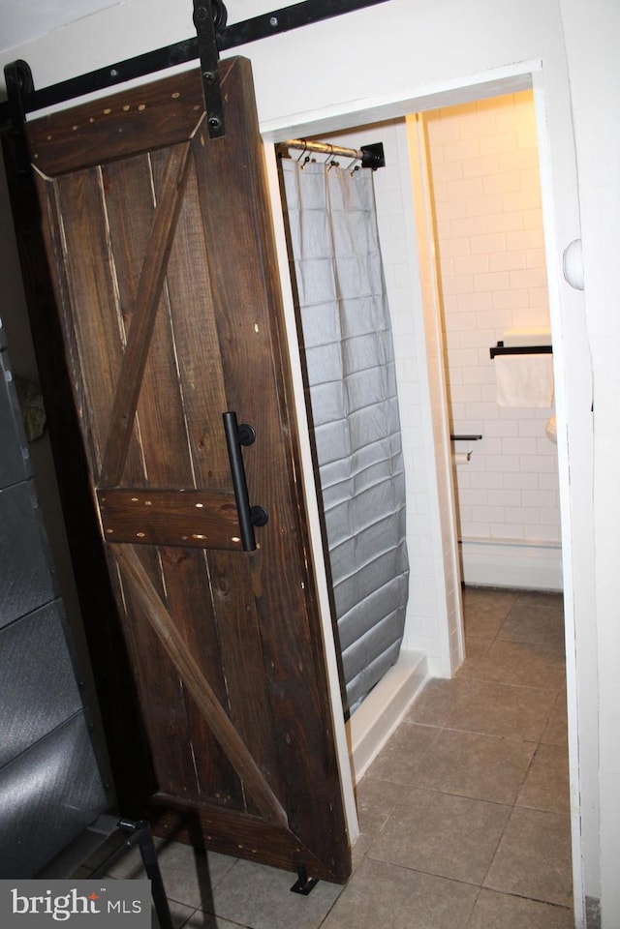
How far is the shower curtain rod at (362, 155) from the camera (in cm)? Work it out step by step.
Edges: (277, 149), (384, 154)
Real size ~ 38.3 cm
Size in pixels = sqrt((384 - 277)**2 + (154 - 149)**2) = 107 px
Focal length ~ 820 px
Distance from the camera = focal length * real size / size in pixels = 820 * 38.3 / 107 = 293.5 cm
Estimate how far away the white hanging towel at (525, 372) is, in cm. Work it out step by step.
Edges: (521, 328), (521, 408)
Real size ~ 38.7 cm
Size in pixels = 408 - 328 = 80 px
Distance from the camera = focal length * real size / size in pixels = 820 * 38.7 / 80 = 396.7 cm
